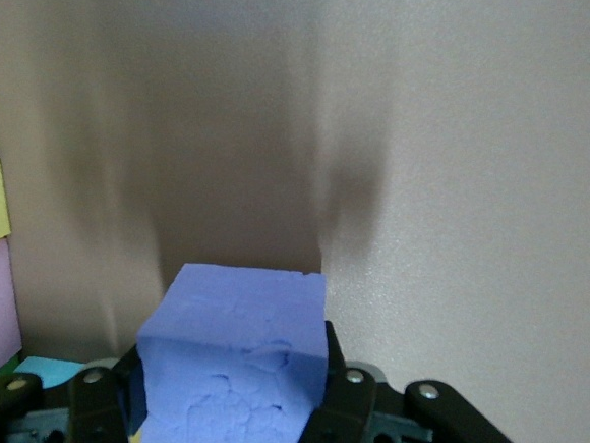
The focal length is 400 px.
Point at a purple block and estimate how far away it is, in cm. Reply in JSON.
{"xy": [234, 345], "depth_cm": 11.8}
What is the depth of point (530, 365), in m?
0.177
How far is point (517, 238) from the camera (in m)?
0.163
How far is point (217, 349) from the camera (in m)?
0.118
